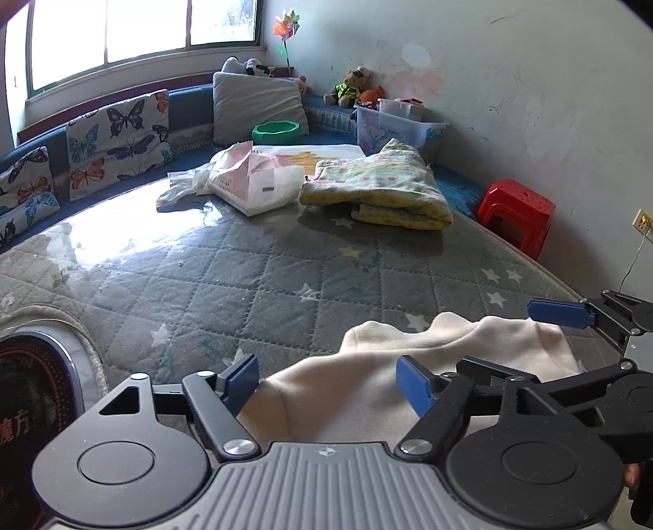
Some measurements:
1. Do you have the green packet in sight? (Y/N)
N.
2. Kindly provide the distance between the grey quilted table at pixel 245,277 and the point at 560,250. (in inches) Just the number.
58.5
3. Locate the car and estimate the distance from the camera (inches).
Can't see any car.
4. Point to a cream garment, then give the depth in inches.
367,387, 6.6 inches
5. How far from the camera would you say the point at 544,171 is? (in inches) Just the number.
41.8
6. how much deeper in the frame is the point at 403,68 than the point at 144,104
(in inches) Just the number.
7.4
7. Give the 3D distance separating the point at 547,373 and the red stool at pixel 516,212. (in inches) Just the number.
41.3
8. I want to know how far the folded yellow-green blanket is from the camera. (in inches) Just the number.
13.1
